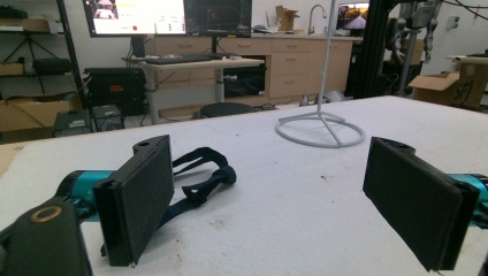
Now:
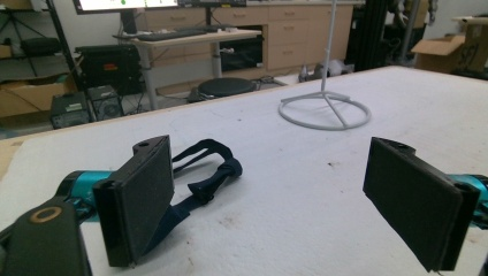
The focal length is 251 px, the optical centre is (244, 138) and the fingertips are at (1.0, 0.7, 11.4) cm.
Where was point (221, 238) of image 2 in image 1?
[211, 238]
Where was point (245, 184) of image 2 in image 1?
[238, 191]
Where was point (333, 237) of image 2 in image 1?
[321, 242]
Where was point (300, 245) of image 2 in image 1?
[289, 248]
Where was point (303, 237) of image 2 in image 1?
[292, 240]
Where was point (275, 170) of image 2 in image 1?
[269, 180]
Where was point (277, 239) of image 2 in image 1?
[267, 241]
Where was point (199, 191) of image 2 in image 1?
[193, 194]
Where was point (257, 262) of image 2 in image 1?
[245, 261]
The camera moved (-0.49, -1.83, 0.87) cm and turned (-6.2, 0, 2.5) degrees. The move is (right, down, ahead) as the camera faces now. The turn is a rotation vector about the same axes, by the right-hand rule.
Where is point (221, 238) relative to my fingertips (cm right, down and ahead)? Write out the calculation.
Match in image 1: (211, 238)
Lens distortion: small
Corrected for the turn = (211, 238) rotated by (6.2, 0, -2.5) degrees = (216, 209)
Shift in y = 209 - 238 = -29 px
Pixels from centre = 209 - 138 = 71 px
Depth = (focal length * move down - pixels from centre * move ahead) / shift = (251 * (-1.83) - 71 * 0.87) / (-29) = (-459.33 - 61.77) / (-29) = -521.1 / (-29) = 18.0 cm
Right of the camera = (x - centre x) * depth / focal length = (221 - 244) * 18.0 / 251 = -1.6 cm
Down from the camera = (y - centre y) * depth / focal length = (238 - 138) * 18.0 / 251 = 7.2 cm
From the fingertips = (right, down, depth) - fingertips = (-1.6, 7.2, 18.0) - (1.0, 0.7, 11.4) = (-2.6, 6.5, 6.6) cm
If I closed now, would that point be between the fingertips? no
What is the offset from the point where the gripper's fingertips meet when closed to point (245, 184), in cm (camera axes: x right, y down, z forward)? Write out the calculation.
Match in image 1: (238, 191)
Lens distortion: small
Corrected for the turn = (238, 191) rotated by (6.2, 0, -2.5) degrees = (240, 163)
Shift in y = 163 - 184 = -21 px
Pixels from centre = 163 - 138 = 25 px
Depth = (focal length * move down - pixels from centre * move ahead) / shift = (251 * (-1.83) - 25 * 0.87) / (-21) = (-459.33 - 21.75) / (-21) = -481.08 / (-21) = 22.9 cm
Right of the camera = (x - centre x) * depth / focal length = (245 - 244) * 22.9 / 251 = 0.1 cm
Down from the camera = (y - centre y) * depth / focal length = (184 - 138) * 22.9 / 251 = 4.2 cm
From the fingertips = (right, down, depth) - fingertips = (0.1, 4.2, 22.9) - (1.0, 0.7, 11.4) = (-0.9, 3.5, 11.5) cm
If I closed now, would that point be between the fingertips? no
